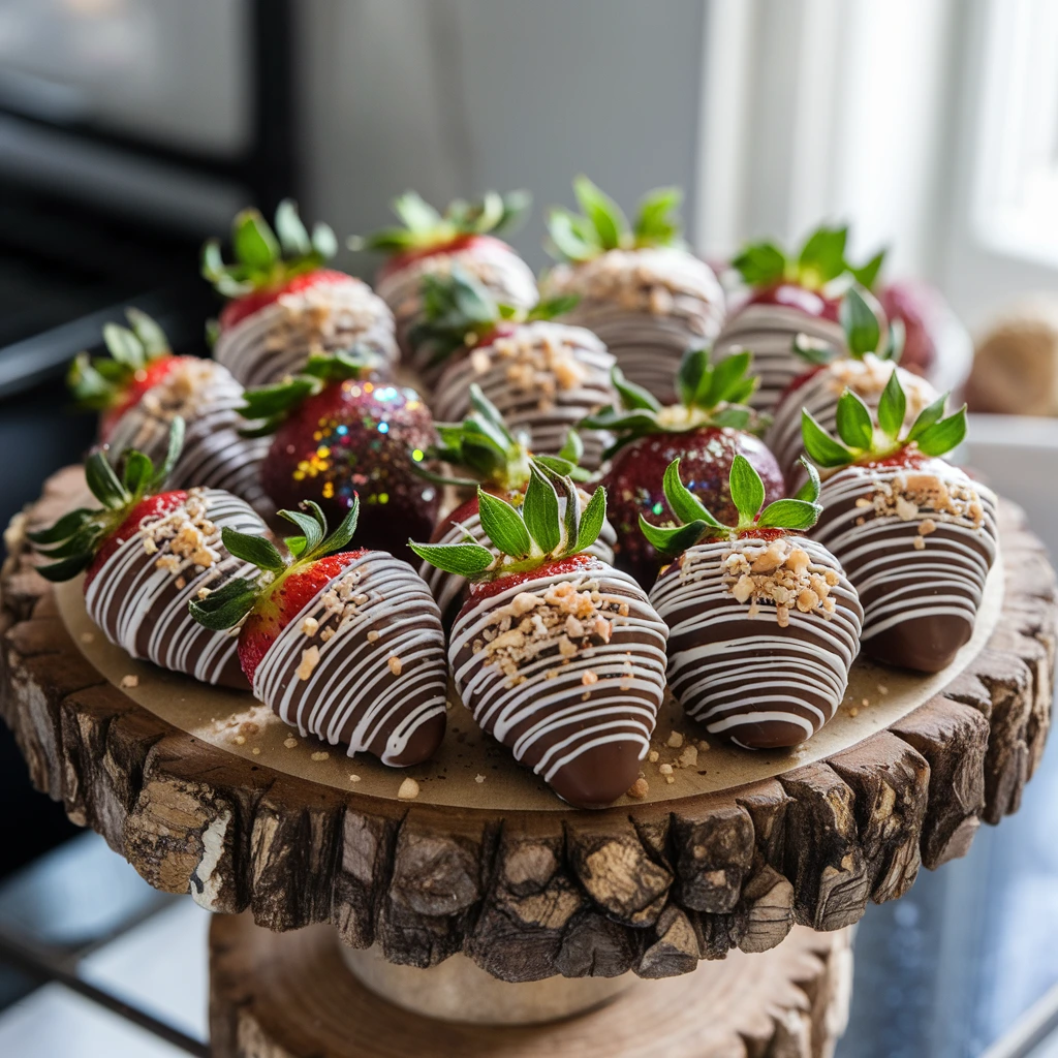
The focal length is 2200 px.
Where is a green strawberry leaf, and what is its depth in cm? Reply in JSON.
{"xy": [541, 512], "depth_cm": 41.3}
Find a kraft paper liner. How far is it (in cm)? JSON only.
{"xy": [494, 764], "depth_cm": 42.2}
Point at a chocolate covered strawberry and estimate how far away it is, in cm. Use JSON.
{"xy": [555, 643], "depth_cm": 40.3}
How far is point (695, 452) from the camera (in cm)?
44.8
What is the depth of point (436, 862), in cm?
40.3
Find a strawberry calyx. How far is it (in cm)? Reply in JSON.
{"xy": [523, 529], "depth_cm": 41.5}
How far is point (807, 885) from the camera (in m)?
0.416
